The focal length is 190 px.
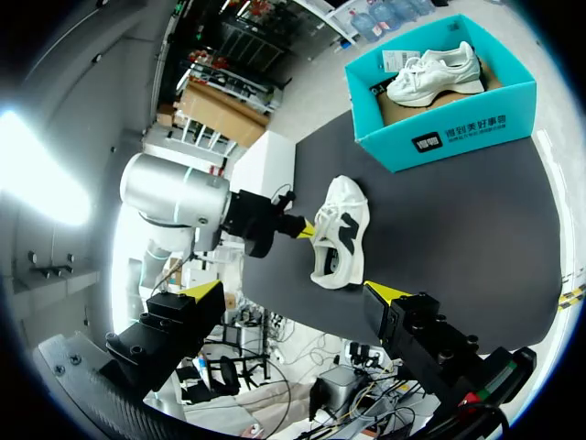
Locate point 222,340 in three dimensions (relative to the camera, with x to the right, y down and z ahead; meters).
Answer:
(-0.792, 1.385, 1.724)

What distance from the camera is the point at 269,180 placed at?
685 mm

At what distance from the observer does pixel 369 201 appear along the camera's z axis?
466mm

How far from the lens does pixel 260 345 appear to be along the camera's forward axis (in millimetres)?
1799

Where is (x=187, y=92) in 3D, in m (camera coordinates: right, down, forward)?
(-1.811, -2.104, 2.447)

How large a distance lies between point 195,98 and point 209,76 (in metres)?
0.456

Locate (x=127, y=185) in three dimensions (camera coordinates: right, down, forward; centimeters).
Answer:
(-25.6, -4.6, 21.5)

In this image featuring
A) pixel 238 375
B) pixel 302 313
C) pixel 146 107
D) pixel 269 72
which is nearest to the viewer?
pixel 302 313

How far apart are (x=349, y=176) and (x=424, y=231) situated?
27.3 centimetres

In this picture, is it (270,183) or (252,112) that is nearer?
(270,183)

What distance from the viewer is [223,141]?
459.6 cm

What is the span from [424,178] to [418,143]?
0.313 feet

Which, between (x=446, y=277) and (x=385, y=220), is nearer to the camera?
(x=446, y=277)

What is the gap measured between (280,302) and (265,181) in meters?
0.439

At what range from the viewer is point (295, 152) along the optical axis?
800 millimetres

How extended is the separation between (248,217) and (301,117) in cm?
241.0

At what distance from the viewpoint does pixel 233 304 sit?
2.648 m

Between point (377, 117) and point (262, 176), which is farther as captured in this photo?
point (262, 176)

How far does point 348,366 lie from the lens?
0.949 meters

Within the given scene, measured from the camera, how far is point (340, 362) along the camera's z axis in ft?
3.337

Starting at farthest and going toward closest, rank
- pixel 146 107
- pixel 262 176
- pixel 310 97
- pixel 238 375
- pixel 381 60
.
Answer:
1. pixel 146 107
2. pixel 310 97
3. pixel 238 375
4. pixel 262 176
5. pixel 381 60

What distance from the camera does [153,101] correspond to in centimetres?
308.6

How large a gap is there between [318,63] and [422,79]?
9.765 ft
